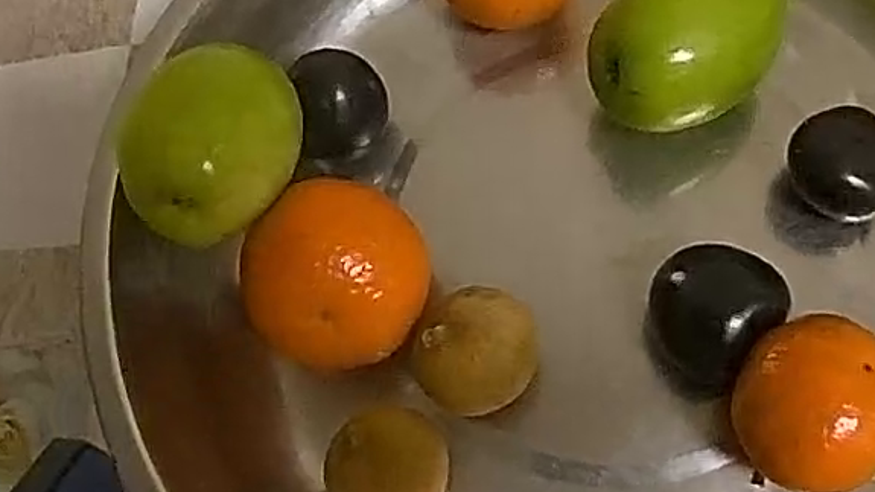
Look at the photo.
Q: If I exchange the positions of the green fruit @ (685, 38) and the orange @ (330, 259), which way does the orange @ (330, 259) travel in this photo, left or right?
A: Right
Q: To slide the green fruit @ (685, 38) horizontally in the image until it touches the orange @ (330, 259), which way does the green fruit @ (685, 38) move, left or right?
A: Left
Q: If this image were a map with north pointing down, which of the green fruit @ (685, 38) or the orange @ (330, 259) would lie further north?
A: The orange
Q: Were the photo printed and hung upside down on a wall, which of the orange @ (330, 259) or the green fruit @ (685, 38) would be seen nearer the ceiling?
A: The orange
